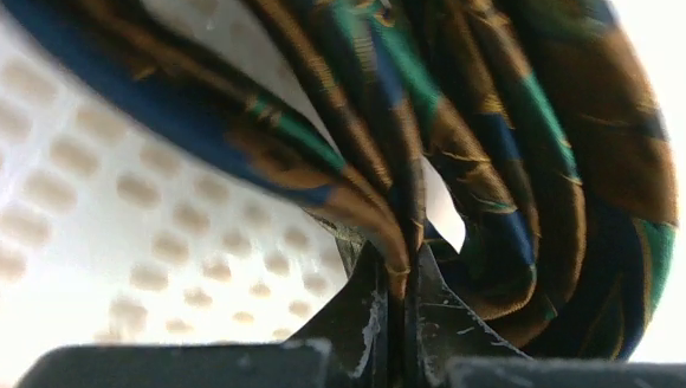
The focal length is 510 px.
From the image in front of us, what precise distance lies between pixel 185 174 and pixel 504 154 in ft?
0.275

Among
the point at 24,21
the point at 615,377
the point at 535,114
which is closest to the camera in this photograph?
the point at 615,377

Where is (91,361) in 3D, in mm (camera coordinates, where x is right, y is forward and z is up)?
(-16, 35, -11)

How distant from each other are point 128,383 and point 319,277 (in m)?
0.134

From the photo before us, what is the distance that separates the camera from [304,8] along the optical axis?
0.384 ft

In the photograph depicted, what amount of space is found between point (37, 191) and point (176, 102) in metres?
0.037

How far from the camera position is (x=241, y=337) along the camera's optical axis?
0.523 feet

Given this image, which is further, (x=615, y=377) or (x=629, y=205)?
(x=629, y=205)

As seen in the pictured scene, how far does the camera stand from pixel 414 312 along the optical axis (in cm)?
9.3

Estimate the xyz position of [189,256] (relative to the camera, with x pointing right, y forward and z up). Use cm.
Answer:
(-4.1, 14.4, -1.7)

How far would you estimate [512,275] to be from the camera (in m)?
0.147

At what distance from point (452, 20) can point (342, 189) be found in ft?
0.166

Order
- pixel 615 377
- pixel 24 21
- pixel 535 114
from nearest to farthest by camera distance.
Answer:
pixel 615 377
pixel 24 21
pixel 535 114

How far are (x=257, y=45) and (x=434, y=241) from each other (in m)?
0.074

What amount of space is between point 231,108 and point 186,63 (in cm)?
1.4

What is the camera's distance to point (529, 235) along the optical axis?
14.3 cm

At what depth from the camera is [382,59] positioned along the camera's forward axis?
4.75 inches

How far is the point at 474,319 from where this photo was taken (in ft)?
0.293

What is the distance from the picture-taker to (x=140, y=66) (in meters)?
0.117

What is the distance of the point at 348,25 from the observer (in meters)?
0.118

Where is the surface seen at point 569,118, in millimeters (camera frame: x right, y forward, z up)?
(61, 132, 20)

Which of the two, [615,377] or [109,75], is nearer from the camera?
[615,377]
